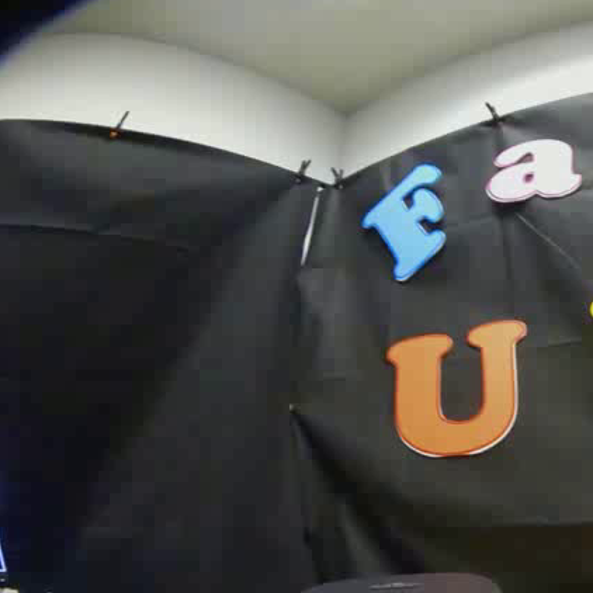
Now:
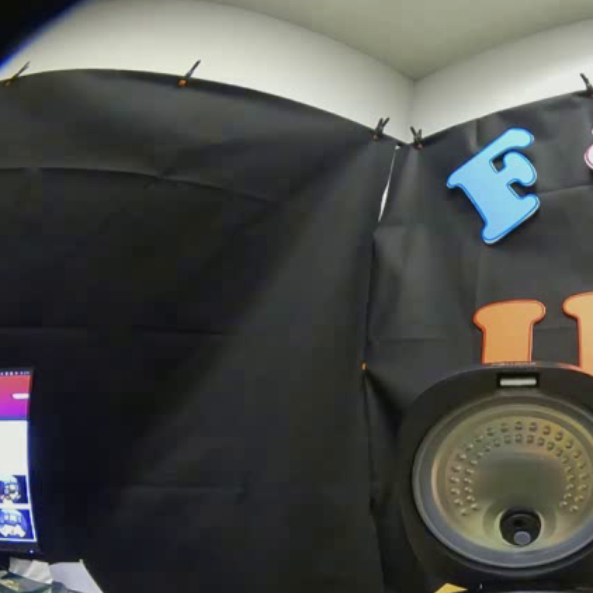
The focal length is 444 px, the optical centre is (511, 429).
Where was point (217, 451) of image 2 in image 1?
[160, 490]
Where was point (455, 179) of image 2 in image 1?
[370, 219]
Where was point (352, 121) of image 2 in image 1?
[275, 166]
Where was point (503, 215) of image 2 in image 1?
[413, 252]
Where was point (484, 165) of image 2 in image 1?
[395, 203]
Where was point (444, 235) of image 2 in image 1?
[360, 275]
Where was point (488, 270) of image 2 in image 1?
[399, 307]
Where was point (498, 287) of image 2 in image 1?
[409, 323]
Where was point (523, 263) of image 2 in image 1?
[431, 298]
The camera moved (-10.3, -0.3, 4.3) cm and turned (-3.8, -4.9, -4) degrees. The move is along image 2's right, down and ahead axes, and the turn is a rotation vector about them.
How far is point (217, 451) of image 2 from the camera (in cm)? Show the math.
Same point in image 1: (160, 490)
Lens distortion: too large to triangulate
Depth by eye ≈ 73.7 cm
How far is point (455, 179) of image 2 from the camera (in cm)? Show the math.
Same point in image 1: (370, 219)
Lens distortion: too large to triangulate
Depth by eye ≈ 98.6 cm
